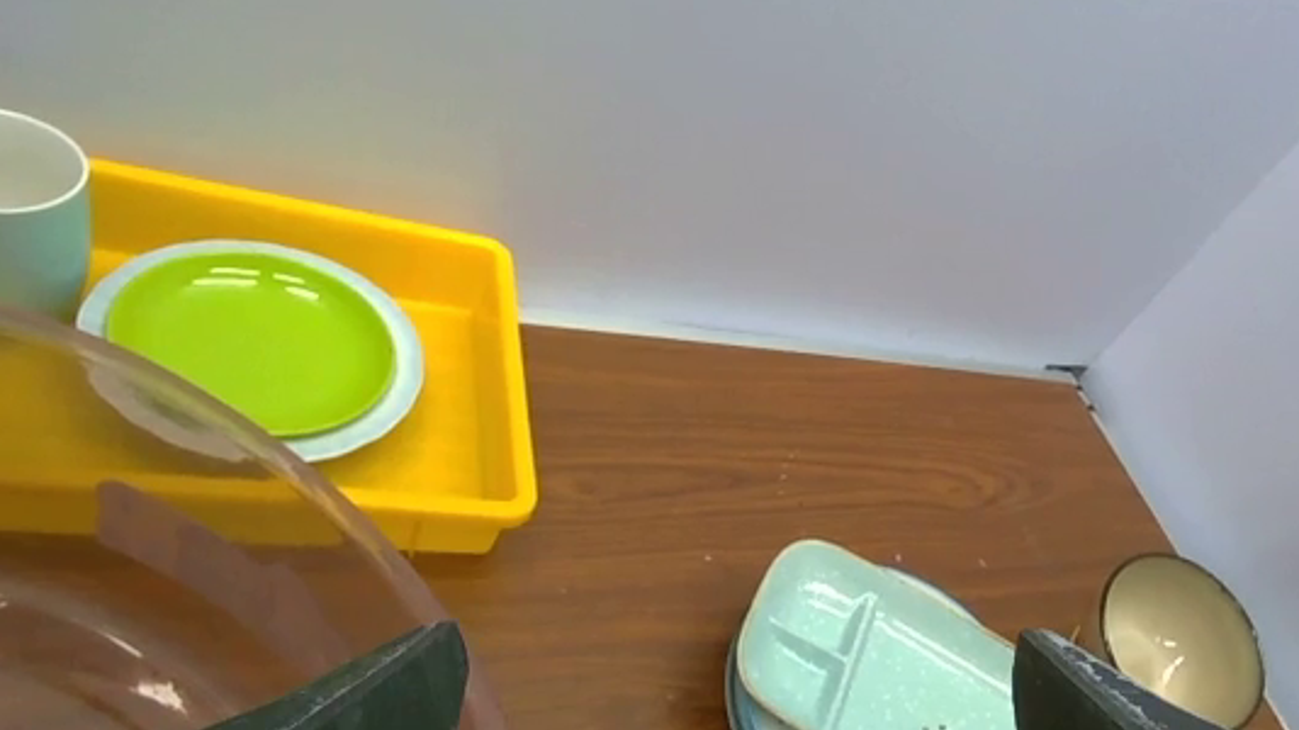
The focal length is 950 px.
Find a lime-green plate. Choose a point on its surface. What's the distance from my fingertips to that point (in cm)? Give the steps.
Where the fingertips would meet: pixel (734, 646), depth ~ 14.8 cm
Lime-green plate: pixel (271, 334), depth ~ 57.6 cm
Forward = object depth - fingertip depth = 57.6 - 14.8 = 42.8 cm
Right of the fingertips ~ -30.7 cm
Down from the fingertips ~ -11.9 cm
Distance = sqrt(forward**2 + right**2 + down**2) = sqrt(42.8**2 + (-30.7)**2 + (-11.9)**2) = 54.0 cm
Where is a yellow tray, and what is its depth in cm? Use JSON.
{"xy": [448, 470], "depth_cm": 61.1}
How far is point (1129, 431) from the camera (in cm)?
106.0
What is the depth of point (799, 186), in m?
0.755
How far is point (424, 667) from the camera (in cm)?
13.1
